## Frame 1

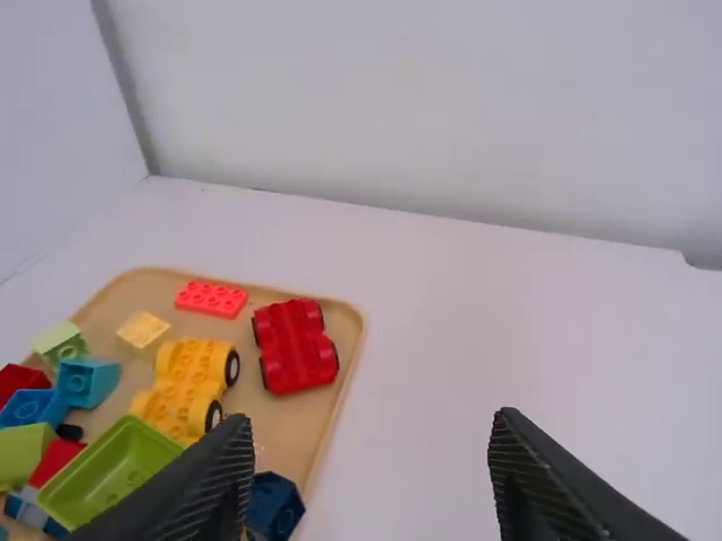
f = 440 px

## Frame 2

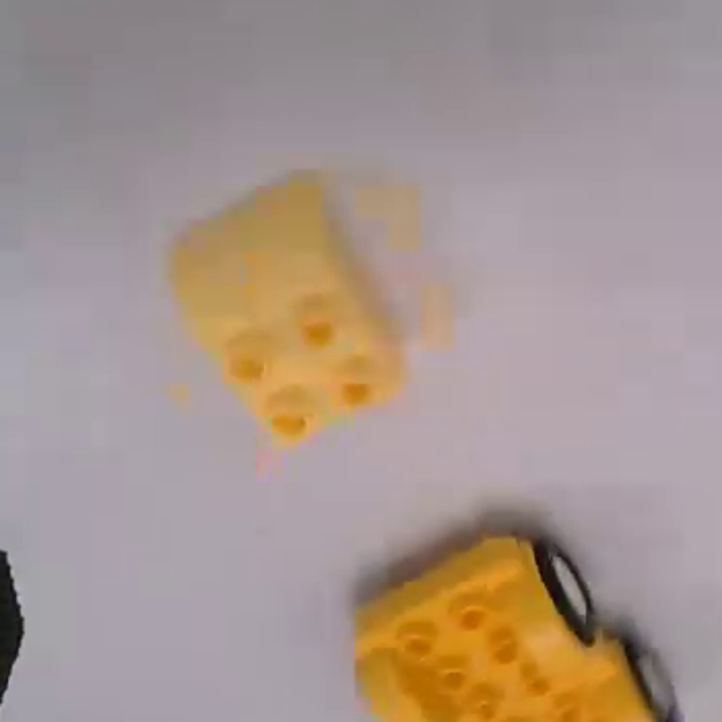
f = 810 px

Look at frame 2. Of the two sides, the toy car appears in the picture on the right.
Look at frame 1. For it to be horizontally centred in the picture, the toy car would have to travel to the right.
